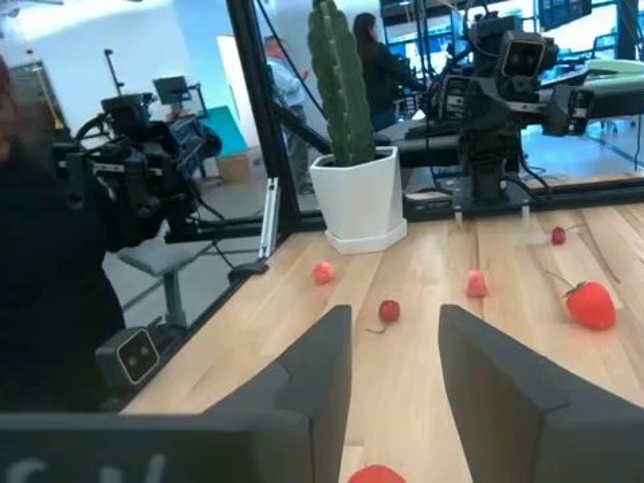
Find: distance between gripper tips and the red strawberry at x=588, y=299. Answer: 35.4 centimetres.
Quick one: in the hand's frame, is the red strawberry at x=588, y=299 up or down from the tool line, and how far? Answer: Down: 13.3 centimetres.
